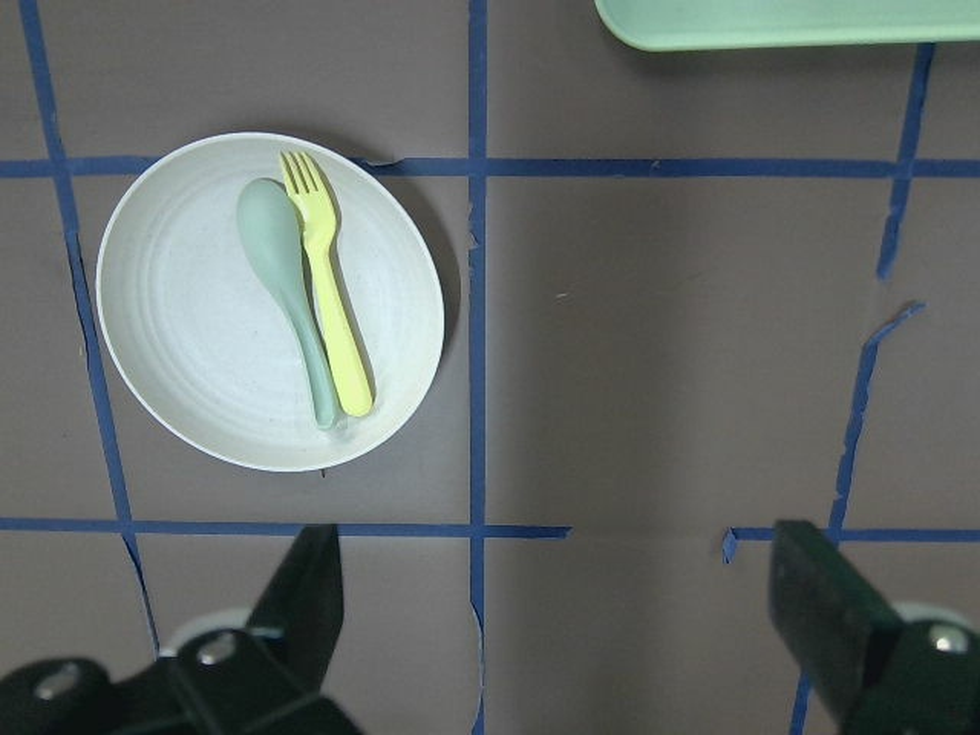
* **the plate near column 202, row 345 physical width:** 196 millimeters.
